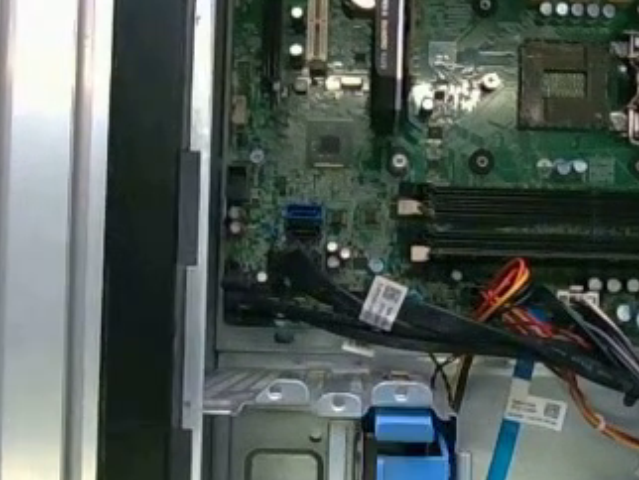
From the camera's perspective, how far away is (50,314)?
395 mm

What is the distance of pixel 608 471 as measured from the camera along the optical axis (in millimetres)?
371

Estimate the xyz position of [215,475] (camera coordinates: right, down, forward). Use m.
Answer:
(-0.050, 0.113, 0.377)

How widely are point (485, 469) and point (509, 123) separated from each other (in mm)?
166

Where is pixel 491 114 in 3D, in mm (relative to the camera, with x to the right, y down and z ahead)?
(81, -59, 372)

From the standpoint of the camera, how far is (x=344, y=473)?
0.23 meters

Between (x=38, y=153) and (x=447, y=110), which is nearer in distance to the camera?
(x=447, y=110)

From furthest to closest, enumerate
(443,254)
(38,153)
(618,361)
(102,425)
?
(38,153), (443,254), (618,361), (102,425)

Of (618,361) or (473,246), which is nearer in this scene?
(618,361)

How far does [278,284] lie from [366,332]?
0.177 ft

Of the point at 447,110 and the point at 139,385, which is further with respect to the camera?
the point at 447,110

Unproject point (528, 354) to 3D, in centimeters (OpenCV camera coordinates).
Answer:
(8.2, 4.4, 30.1)

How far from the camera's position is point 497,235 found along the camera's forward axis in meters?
0.36

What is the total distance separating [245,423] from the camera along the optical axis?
0.38m

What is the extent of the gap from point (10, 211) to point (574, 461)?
304 millimetres

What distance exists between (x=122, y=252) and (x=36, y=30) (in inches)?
9.35

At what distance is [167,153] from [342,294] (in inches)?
4.35

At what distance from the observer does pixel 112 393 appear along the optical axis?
0.692 ft

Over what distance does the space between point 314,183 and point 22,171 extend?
148mm

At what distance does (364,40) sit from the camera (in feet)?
1.24

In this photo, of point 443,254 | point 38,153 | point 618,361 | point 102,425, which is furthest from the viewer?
point 38,153

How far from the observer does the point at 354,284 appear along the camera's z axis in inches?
14.43

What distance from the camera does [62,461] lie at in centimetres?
38.9
